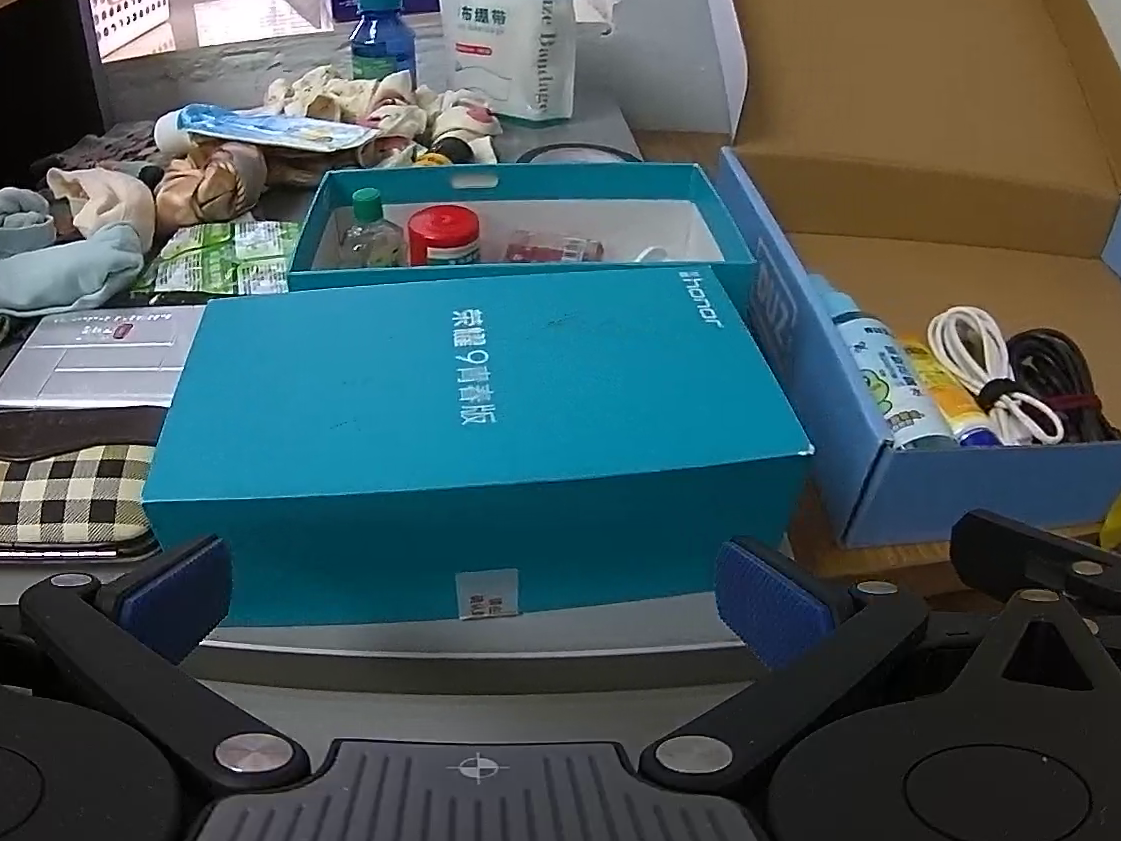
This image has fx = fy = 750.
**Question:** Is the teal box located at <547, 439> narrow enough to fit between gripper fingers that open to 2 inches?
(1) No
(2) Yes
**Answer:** 1

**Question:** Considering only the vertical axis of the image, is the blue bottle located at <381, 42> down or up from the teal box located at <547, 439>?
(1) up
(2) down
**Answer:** 1

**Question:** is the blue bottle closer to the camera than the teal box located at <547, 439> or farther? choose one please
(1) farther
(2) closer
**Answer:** 1

